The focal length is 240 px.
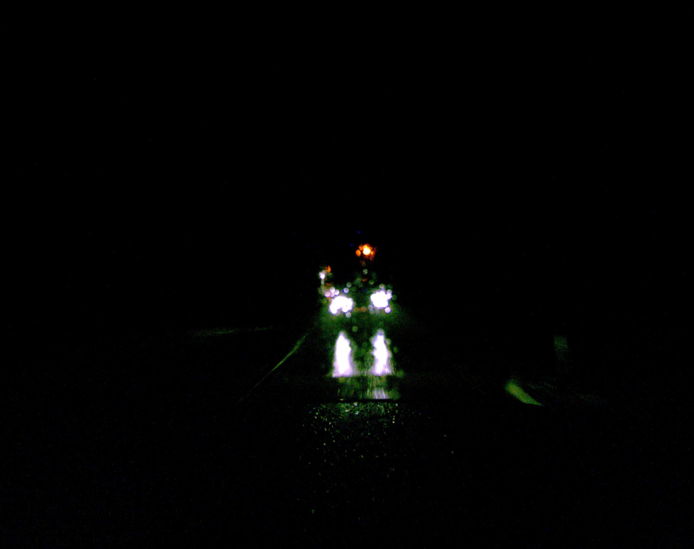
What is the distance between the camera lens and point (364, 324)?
9346 mm

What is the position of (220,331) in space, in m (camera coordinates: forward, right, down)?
(7.92, -4.15, 1.77)

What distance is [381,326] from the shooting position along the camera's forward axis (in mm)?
8756

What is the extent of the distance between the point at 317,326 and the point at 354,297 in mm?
1959

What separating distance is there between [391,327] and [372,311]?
1275 mm

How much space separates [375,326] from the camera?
8.87 metres

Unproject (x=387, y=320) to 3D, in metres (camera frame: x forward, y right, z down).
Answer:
(10.01, 1.61, 1.76)

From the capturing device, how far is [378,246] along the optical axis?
129 feet

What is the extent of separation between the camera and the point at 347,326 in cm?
910

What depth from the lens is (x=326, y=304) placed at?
54.3ft

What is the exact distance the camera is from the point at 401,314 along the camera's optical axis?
37.2 feet

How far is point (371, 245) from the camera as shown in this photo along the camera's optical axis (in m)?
40.8

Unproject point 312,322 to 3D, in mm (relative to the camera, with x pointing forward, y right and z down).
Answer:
(9669, -1408, 1771)

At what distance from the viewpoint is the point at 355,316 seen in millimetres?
8905
